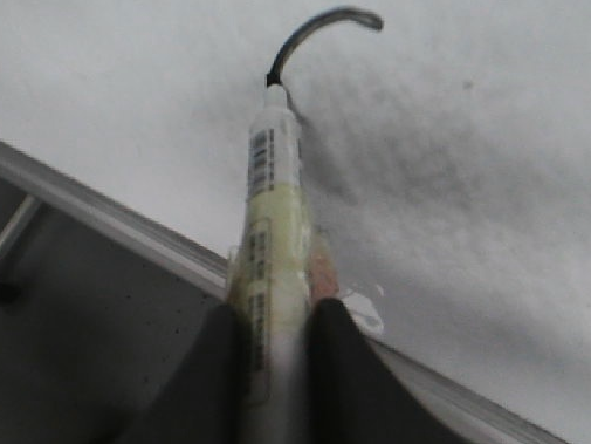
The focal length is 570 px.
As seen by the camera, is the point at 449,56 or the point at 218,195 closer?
the point at 449,56

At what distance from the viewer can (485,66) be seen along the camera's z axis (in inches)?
5.60

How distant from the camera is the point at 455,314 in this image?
0.186 metres

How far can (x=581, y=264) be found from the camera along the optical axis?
0.159 meters

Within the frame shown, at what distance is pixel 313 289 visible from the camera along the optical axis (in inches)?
4.60

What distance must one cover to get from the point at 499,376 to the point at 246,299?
11.5cm

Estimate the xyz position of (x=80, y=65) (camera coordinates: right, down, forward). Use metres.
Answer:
(-0.077, -0.056, 0.201)

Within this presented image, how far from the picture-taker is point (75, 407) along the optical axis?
107.5cm

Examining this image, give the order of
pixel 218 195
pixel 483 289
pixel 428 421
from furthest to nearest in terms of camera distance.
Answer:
1. pixel 218 195
2. pixel 483 289
3. pixel 428 421

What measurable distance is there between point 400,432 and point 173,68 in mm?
144

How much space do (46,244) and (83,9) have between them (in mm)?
1089

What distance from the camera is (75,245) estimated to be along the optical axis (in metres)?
1.165

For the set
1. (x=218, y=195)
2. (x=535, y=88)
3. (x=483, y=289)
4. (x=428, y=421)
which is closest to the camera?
(x=428, y=421)

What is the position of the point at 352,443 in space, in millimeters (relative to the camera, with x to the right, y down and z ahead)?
(7, 26, 71)

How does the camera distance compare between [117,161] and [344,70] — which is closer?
[344,70]

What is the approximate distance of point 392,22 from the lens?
146mm

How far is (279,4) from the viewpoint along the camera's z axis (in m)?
0.156

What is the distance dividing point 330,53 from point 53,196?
0.491 feet

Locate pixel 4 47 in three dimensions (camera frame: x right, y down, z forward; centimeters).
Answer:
(-11.1, -6.6, 21.2)

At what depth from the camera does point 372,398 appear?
0.082 meters

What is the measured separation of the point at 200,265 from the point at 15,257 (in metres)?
1.094

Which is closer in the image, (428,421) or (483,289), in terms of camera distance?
(428,421)

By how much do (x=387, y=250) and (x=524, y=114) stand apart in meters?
0.060
